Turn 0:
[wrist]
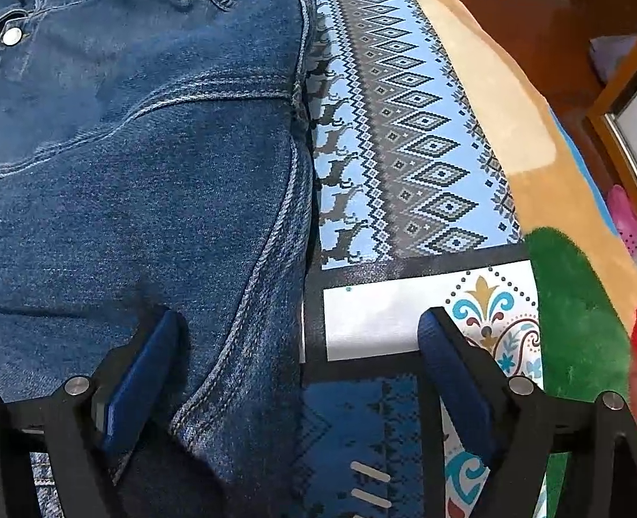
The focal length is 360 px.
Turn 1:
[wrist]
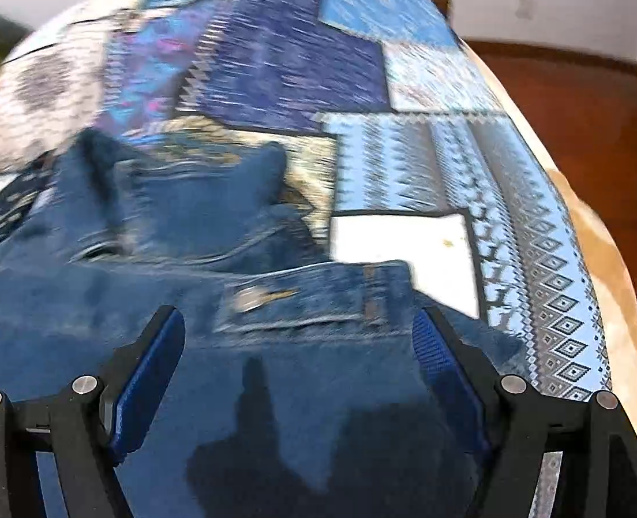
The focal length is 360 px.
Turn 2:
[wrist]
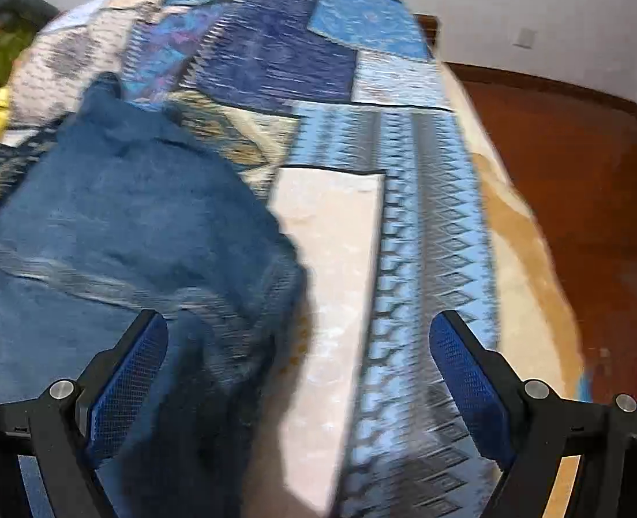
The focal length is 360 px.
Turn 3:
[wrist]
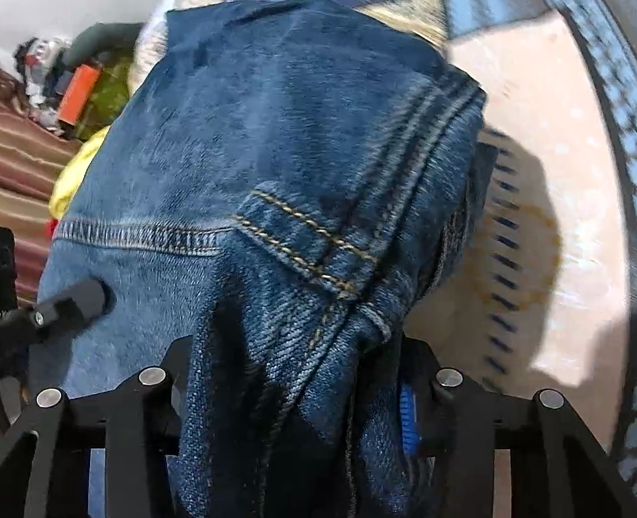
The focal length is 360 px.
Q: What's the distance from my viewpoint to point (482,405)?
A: Somewhere near 6.7cm.
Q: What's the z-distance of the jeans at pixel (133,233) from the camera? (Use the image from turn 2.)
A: Maybe 17.7cm.
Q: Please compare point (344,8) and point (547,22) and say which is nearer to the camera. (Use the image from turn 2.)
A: Point (344,8) is nearer.
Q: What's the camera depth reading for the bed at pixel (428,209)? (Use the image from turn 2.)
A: I'd estimate 26.7cm.
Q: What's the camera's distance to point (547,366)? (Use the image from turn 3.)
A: About 12.3cm from the camera.
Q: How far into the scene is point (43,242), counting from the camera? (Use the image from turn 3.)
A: It's roughly 142.2cm from the lens.
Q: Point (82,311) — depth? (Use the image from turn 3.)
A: Maybe 14.2cm.
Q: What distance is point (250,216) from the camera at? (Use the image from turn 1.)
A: 20.7cm from the camera.
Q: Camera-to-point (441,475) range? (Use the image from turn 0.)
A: That's 10.1cm.
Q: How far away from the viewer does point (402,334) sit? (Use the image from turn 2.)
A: It's 21.2cm away.
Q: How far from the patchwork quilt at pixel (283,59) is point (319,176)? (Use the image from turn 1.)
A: That's roughly 17.1cm.
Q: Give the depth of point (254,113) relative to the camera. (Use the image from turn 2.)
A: 37.6cm or so.
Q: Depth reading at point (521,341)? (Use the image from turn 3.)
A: Roughly 13.5cm from the viewpoint.
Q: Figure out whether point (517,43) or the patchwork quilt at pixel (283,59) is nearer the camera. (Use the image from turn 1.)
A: I'd say the patchwork quilt at pixel (283,59).
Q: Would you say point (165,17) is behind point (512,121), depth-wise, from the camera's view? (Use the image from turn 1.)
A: Yep.
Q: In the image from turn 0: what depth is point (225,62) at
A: 11.3cm, roughly.
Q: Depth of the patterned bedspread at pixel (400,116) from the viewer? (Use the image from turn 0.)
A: Roughly 14.9cm from the viewpoint.
